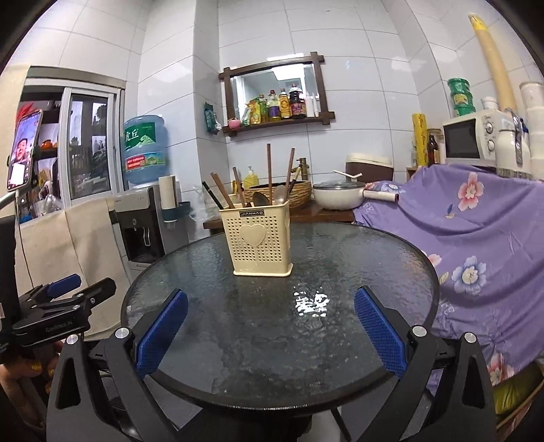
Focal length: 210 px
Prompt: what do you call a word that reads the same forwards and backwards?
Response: a palindrome

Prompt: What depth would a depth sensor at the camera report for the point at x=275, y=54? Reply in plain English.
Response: I'd say 114.9 cm.

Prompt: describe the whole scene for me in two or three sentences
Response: it's a kitchen-like room with tall white tiled walls and a shiny dark round table in the middle. a small shelf with bottles and jars hangs on the back wall, and a large water bottle stands on the left. on the right, a purple floral cloth hangs below a white appliance.

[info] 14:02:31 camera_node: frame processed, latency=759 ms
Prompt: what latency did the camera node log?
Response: the camera node logged a latency of 759 ms.

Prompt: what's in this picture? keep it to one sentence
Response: a gripper with blue-tipped fingers is facing a dark round table in a white-tiled kitchen, with a cream utensil holder on the table.

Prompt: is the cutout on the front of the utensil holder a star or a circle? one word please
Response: heart

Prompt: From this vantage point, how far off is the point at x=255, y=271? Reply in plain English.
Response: About 46.0 cm from the camera.

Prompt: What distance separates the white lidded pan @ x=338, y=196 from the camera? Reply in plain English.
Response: I'd say 94.2 cm.

